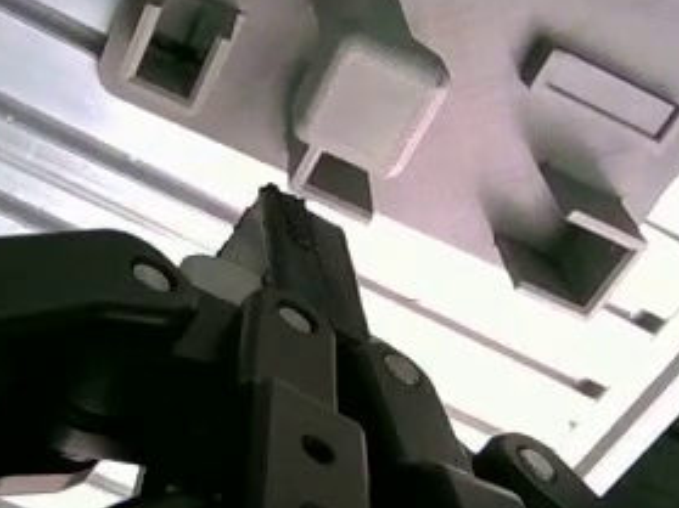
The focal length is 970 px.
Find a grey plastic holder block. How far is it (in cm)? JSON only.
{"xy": [597, 246], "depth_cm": 36.1}
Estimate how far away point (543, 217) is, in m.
0.380
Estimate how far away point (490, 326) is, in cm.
41.5
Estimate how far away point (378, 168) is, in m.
0.228
